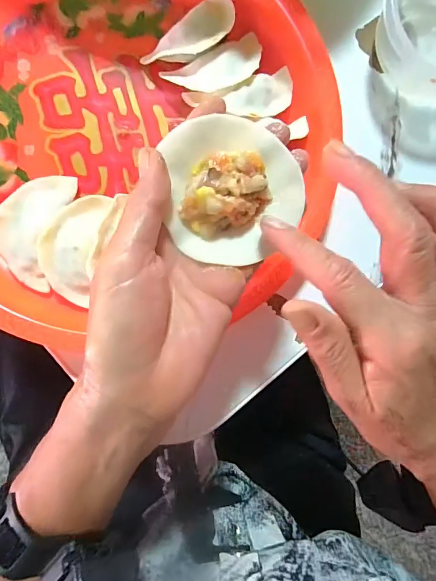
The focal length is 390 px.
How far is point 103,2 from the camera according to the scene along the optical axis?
285 millimetres

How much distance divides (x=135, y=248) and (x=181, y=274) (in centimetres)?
3.5

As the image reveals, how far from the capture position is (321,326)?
0.169m

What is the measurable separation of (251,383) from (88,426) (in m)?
0.139

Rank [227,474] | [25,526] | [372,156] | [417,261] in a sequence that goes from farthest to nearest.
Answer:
[227,474], [372,156], [25,526], [417,261]

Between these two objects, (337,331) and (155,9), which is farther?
(155,9)

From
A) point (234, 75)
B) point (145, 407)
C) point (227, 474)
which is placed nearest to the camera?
point (145, 407)

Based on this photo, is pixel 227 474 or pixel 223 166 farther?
pixel 227 474

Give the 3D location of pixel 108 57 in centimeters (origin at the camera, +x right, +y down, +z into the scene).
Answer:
(-7.6, -16.3, 28.3)

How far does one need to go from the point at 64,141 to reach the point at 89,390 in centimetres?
18.6

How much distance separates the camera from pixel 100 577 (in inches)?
7.74

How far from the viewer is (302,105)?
0.288 metres

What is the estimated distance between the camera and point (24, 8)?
280 millimetres

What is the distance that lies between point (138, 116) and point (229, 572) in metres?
0.299

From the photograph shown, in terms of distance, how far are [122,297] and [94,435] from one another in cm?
6.7

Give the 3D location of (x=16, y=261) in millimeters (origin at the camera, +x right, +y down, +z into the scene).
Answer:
(-133, -19, 269)

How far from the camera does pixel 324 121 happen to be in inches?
11.06

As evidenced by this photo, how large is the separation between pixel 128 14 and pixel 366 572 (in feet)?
1.300

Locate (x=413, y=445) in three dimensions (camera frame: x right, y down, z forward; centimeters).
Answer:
(9.8, 7.8, 19.0)

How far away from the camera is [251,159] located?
201 millimetres

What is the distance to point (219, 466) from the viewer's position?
1.132 ft

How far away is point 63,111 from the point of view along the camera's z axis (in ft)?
0.923

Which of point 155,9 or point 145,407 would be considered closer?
point 145,407
